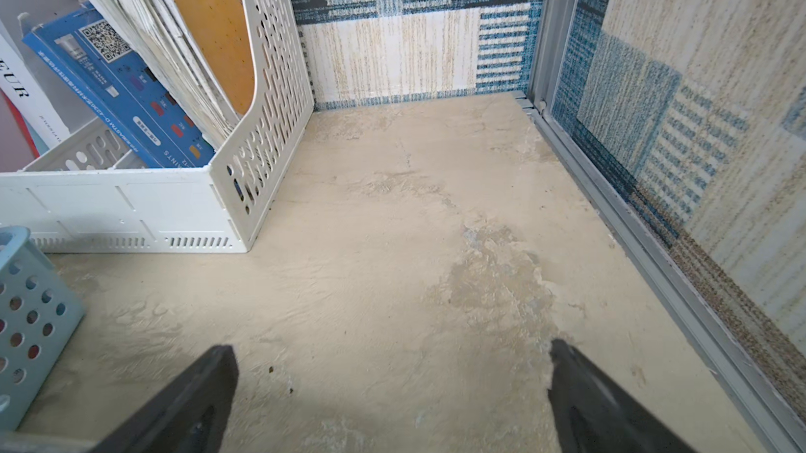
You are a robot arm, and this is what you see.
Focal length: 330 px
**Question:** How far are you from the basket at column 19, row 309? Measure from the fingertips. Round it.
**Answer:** around 28 centimetres

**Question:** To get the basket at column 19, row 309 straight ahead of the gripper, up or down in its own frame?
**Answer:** down

